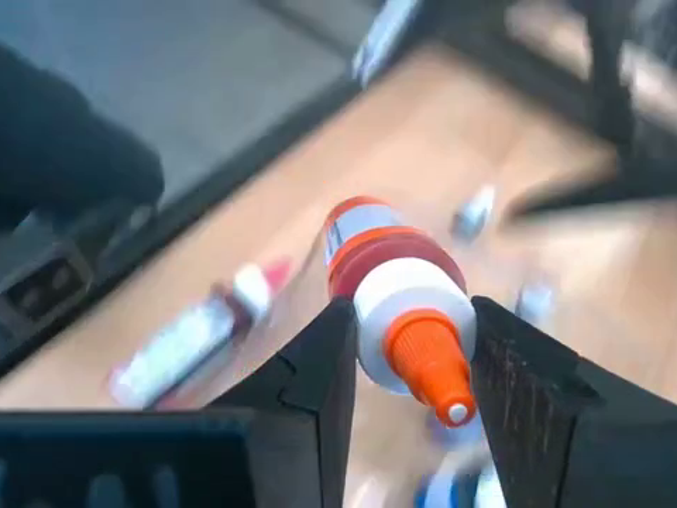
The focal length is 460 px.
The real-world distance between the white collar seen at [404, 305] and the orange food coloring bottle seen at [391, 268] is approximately 13 millimeters.
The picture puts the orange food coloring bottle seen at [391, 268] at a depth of 106 millimeters.
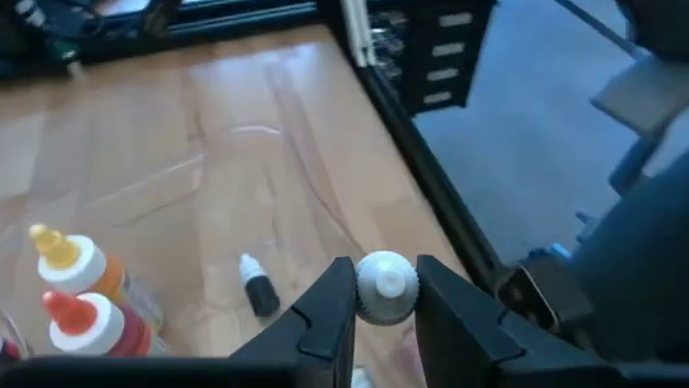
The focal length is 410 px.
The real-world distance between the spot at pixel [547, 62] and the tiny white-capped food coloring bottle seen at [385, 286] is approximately 2113 millimeters.
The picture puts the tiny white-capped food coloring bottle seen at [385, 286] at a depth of 95 millimeters.
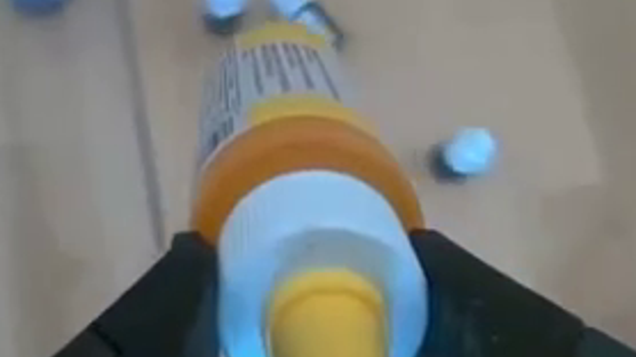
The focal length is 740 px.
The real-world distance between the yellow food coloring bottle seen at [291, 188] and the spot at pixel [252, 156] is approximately 11 millimeters.
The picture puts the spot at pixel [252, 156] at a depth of 108 millimeters.
